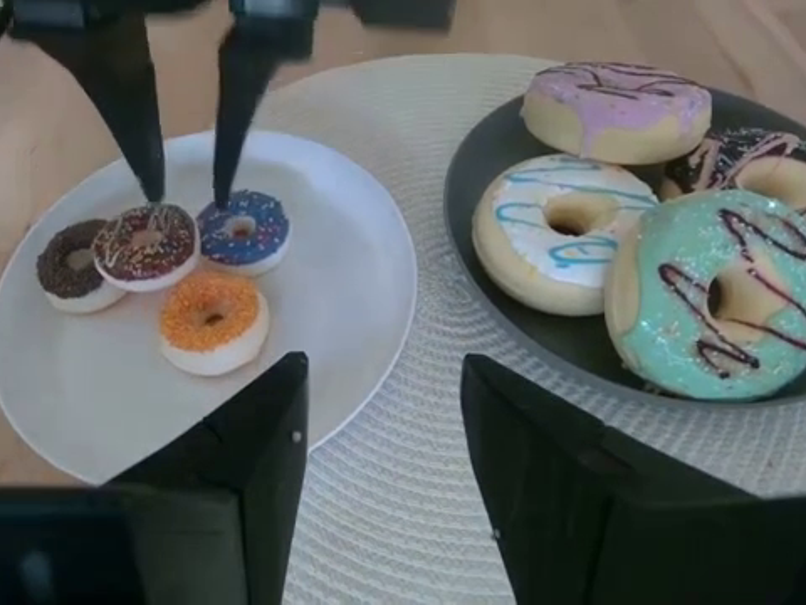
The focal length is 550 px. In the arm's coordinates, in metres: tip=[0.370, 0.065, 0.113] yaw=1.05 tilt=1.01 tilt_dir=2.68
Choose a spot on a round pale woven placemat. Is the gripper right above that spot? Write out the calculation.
Round pale woven placemat: at (437, 488)
Spot straight below the gripper: (392, 533)
Offset right in the image ≈ 0.018 m
Offset up in the image ≈ 0.016 m
Image right, in the arm's axes = (cos(yaw), sin(yaw)) = (cos(1.05), sin(1.05)) = (0.498, 0.867)
Image up, in the arm's axes = (-sin(yaw), cos(yaw)) = (-0.867, 0.498)
Move = offset right × image right + offset up × image up = 0.018 × (0.498, 0.867) + 0.016 × (-0.867, 0.498) = (-0.005, 0.024) m
Goal = tip + move = (0.370, 0.065) + (-0.005, 0.024) = (0.365, 0.089) m
Length of the move = √((-0.005)² + 0.024²) = 0.025 m
Lined up (within 0.02 m)? 0.025 ≥ 0.02, so no
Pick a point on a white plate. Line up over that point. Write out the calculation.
White plate: at (353, 320)
Spot straight below the gripper: (392, 533)
Offset right in the image ≈ -0.011 m
Offset up in the image ≈ 0.088 m
Image right, in the arm's axes = (cos(yaw), sin(yaw)) = (cos(1.05), sin(1.05)) = (0.498, 0.867)
Image up, in the arm's axes = (-sin(yaw), cos(yaw)) = (-0.867, 0.498)
Move = offset right × image right + offset up × image up = -0.011 × (0.498, 0.867) + 0.088 × (-0.867, 0.498) = (-0.082, 0.034) m
Goal = tip + move = (0.370, 0.065) + (-0.082, 0.034) = (0.288, 0.099) m
Length of the move = √((-0.082)² + 0.034²) = 0.089 m
Already lined up (within 0.02 m)? 0.089 ≥ 0.02, so no
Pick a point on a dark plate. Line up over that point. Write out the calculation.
Dark plate: at (471, 168)
Spot straight below the gripper: (392, 533)
Offset right in the image ≈ 0.049 m
Offset up in the image ≈ 0.165 m
Image right, in the arm's axes = (cos(yaw), sin(yaw)) = (cos(1.05), sin(1.05)) = (0.498, 0.867)
Image up, in the arm's axes = (-sin(yaw), cos(yaw)) = (-0.867, 0.498)
Move = offset right × image right + offset up × image up = 0.049 × (0.498, 0.867) + 0.165 × (-0.867, 0.498) = (-0.119, 0.125) m
Goal = tip + move = (0.370, 0.065) + (-0.119, 0.125) = (0.251, 0.190) m
Length of the move = √((-0.119)² + 0.125²) = 0.173 m
Already lined up (within 0.02 m)? 0.173 ≥ 0.02, so no
